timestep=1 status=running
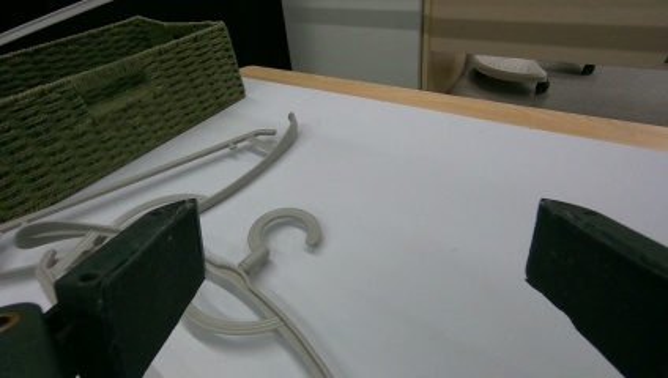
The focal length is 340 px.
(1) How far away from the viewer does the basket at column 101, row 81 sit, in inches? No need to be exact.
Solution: Depth: 16 in.
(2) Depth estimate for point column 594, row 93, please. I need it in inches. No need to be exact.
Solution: 62 in, roughly.
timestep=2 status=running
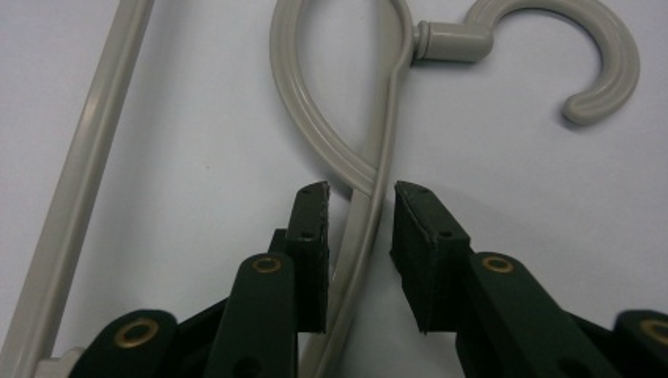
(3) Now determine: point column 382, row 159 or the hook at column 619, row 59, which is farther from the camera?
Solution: The hook at column 619, row 59 is more distant.
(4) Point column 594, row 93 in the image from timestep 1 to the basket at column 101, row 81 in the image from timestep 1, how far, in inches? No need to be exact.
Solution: ~76 in
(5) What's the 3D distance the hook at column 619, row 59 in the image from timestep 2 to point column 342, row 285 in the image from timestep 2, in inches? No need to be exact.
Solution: approx 5 in
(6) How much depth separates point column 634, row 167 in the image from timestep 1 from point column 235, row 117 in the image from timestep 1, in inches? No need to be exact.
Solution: That's about 8 in.
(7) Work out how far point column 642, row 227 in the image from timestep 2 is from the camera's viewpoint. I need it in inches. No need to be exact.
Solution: That's 4 in.
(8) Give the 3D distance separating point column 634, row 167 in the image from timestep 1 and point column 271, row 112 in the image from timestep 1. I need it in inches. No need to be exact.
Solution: Roughly 17 in.
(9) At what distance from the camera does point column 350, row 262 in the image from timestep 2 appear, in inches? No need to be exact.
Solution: It's 4 in away.
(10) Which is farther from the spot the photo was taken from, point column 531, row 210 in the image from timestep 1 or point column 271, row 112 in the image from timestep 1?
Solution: That would be point column 271, row 112 in the image from timestep 1.
